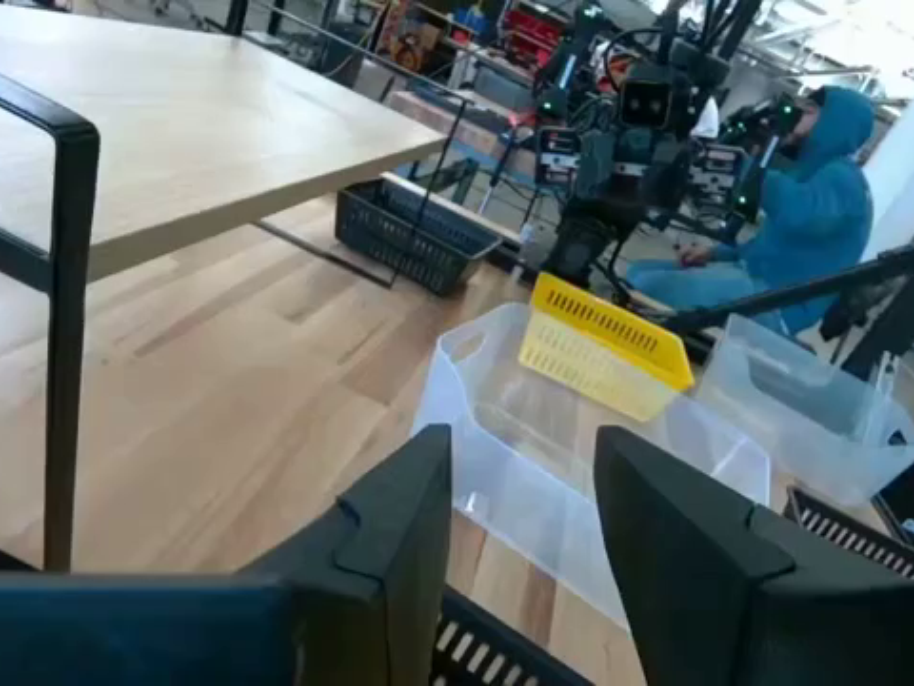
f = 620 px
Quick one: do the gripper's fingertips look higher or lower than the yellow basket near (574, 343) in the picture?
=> lower
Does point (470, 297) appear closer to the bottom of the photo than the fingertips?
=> no
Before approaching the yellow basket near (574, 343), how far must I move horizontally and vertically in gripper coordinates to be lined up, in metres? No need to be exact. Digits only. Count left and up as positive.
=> -0.07, -0.12
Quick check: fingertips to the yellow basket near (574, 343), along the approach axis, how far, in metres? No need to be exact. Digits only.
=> 0.40
